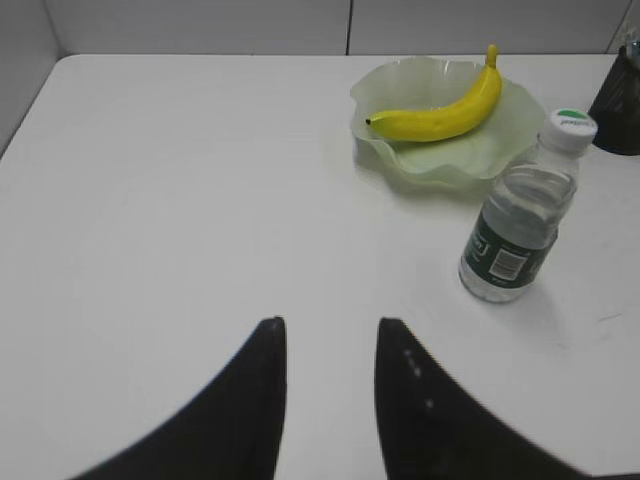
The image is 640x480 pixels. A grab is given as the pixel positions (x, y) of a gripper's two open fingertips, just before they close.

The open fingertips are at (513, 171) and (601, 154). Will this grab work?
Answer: Yes

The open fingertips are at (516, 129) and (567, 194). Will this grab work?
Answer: Yes

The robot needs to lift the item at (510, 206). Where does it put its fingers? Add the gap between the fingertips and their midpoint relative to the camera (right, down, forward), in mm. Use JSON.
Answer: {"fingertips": [[511, 150], [591, 179]], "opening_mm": 54, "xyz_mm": [157, -39, 337]}

